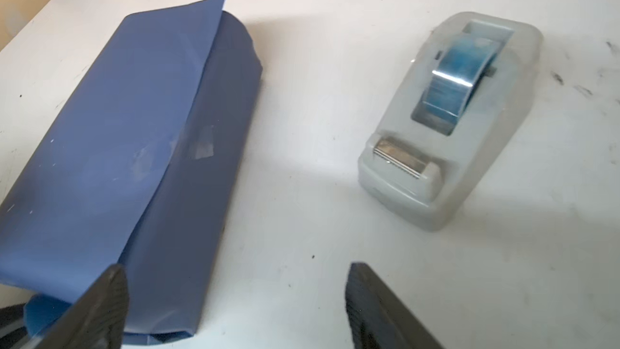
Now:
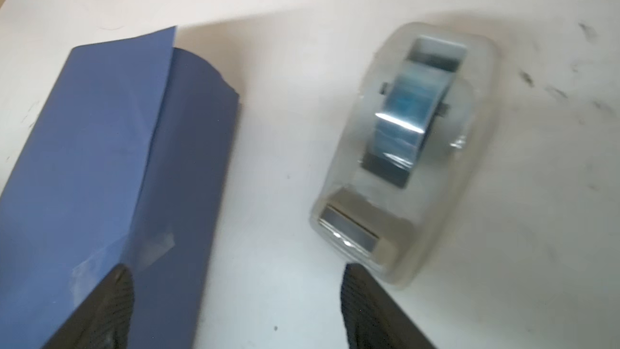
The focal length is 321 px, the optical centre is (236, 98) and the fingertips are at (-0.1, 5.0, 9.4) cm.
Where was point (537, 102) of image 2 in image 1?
[566, 96]
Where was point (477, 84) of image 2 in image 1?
[522, 55]
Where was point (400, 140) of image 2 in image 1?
[451, 93]
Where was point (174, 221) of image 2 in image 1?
[215, 135]
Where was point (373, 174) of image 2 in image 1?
[421, 124]
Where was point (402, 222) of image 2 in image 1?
[446, 162]
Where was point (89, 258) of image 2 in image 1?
[146, 147]
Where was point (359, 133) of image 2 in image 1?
[412, 91]
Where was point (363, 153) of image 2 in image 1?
[414, 106]
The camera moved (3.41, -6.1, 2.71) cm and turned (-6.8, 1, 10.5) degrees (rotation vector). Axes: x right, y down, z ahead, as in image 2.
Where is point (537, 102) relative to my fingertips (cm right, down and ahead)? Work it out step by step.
Match in image 1: (566, 96)
Lens distortion: small
Corrected for the turn = (566, 96) rotated by (6.8, -1, -10.5) degrees = (551, -2)
Shift in y = -2 − 102 = -104 px
Pixels from centre = -2 − 98 = -100 px
Depth = (focal length × move down − pixels from centre × move ahead) / shift = (321 × (-6.1) − (-100) × 2.71) / (-104) = (-1958.1 − (-271)) / (-104) = -1687.1 / (-104) = 16.2 cm
Right of the camera = (x − centre x) × depth / focal length = (537 − 236) × 16.2 / 321 = 15.2 cm
Down from the camera = (y − centre y) × depth / focal length = (102 − 98) × 16.2 / 321 = 0.2 cm
From the fingertips = (right, down, depth) − fingertips = (15.2, 0.2, 16.2) − (-0.1, 5.0, 9.4) = (15.3, -4.8, 6.8) cm
Would closing now pinch that exact spot? no
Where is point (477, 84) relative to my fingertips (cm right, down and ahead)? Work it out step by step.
Match in image 1: (522, 55)
Lens distortion: small
Corrected for the turn = (522, 55) rotated by (6.8, -1, -10.5) degrees = (505, -36)
Shift in y = -36 − 84 = -120 px
Pixels from centre = -36 − 98 = -134 px
Depth = (focal length × move down − pixels from centre × move ahead) / shift = (321 × (-6.1) − (-134) × 2.71) / (-120) = (-1958.1 − (-363.14)) / (-120) = -1594.96 / (-120) = 13.3 cm
Right of the camera = (x − centre x) × depth / focal length = (477 − 236) × 13.3 / 321 = 10.0 cm
Down from the camera = (y − centre y) × depth / focal length = (84 − 98) × 13.3 / 321 = -0.6 cm
From the fingertips = (right, down, depth) − fingertips = (10.0, -0.6, 13.3) − (-0.1, 5.0, 9.4) = (10.1, -5.6, 3.9) cm
Would closing now pinch that exact spot? no
